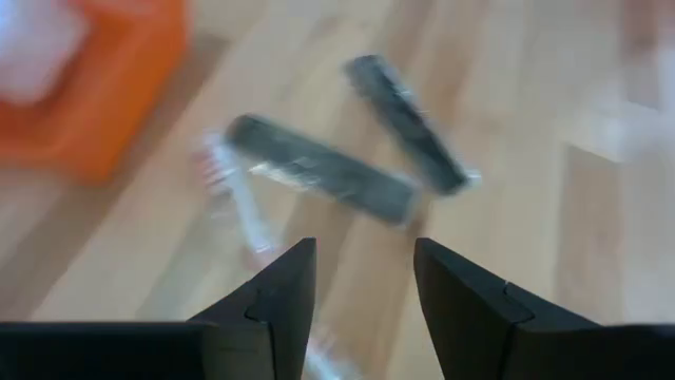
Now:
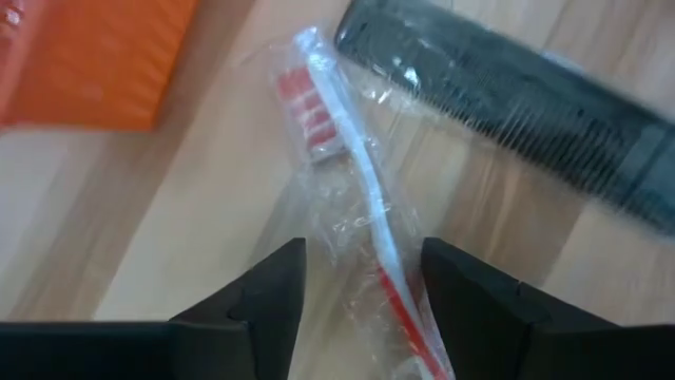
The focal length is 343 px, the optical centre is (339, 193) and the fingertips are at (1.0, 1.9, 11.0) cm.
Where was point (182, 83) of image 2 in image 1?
[129, 157]
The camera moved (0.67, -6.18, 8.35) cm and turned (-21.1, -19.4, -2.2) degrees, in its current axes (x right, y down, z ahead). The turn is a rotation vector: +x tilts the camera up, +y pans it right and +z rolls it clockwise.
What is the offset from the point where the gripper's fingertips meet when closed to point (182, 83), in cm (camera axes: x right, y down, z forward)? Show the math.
Same point in image 1: (129, 157)
Lens distortion: small
With the camera's turn undone = (129, 157) rotated by (21.1, 19.4, 2.2) degrees = (257, 26)
Disparity in x = 257 − 182 = 75 px
Pixels from centre = 257 − 339 = -82 px
Depth = (focal length × move right − pixels from centre × move ahead) ÷ disparity = (343 × 0.67 − (-82) × 8.35) ÷ 75 = (229.81 − (-684.7)) ÷ 75 = 914.51 ÷ 75 = 12.2 cm
Right of the camera = (x − centre x) × depth ÷ focal length = (182 − 339) × 12.2 ÷ 343 = -5.6 cm
Down from the camera = (y − centre y) × depth ÷ focal length = (83 − 193) × 12.2 ÷ 343 = -3.9 cm
From the fingertips = (right, down, depth) − fingertips = (-5.6, -3.9, 12.2) − (1.0, 1.9, 11.0) = (-6.6, -5.8, 1.2) cm
Between the fingers? no
